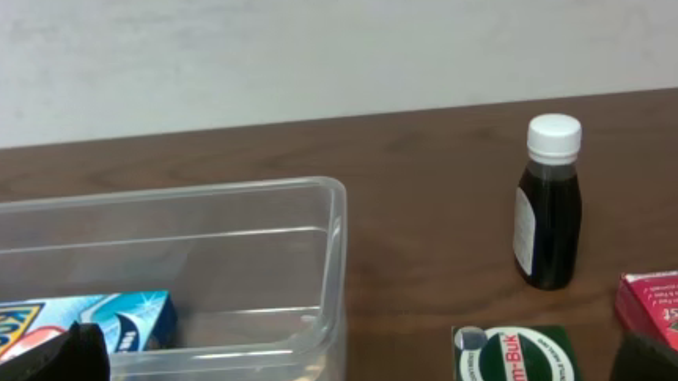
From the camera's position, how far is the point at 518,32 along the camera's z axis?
54.4 cm

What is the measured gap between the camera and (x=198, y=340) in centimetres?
33.8

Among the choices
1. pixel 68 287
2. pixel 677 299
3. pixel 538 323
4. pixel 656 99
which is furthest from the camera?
pixel 656 99

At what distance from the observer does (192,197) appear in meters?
0.307

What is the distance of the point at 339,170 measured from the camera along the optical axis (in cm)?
51.1

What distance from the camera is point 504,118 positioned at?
0.561 m

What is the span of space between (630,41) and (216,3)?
0.452 meters

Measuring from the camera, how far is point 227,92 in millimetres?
597

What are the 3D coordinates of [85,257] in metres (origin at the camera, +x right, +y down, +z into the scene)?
(-0.161, 0.043, 0.331)

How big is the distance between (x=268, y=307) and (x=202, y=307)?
4.5 cm

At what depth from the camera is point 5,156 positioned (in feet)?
2.124

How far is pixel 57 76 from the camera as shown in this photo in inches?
23.52

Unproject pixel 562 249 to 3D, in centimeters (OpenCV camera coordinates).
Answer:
(14.1, 3.7, 31.7)

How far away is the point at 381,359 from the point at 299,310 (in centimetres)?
6.9

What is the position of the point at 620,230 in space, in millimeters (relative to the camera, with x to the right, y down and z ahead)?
(213, 30, 376)

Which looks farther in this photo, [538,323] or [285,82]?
[285,82]

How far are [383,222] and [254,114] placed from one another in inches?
10.20

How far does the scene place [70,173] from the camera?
1.900ft

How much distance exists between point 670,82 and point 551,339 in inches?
17.65

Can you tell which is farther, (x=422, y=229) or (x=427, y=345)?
(x=422, y=229)

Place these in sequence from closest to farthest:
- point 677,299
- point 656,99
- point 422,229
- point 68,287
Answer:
point 677,299, point 68,287, point 422,229, point 656,99

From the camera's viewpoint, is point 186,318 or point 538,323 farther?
point 186,318

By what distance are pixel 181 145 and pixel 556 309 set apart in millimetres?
448
